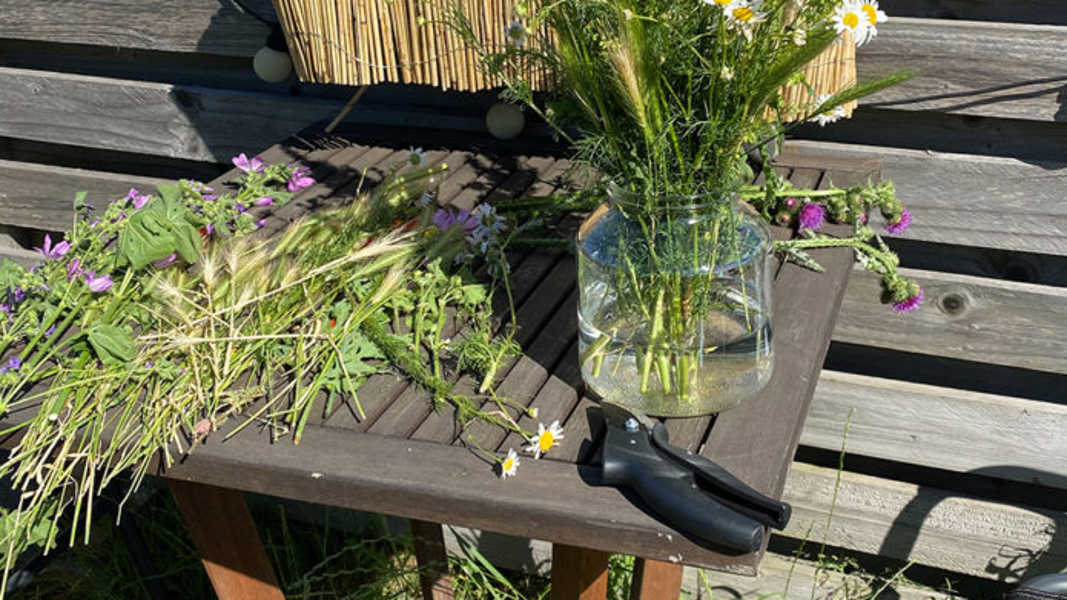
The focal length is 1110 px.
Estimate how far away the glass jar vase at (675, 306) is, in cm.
138.5
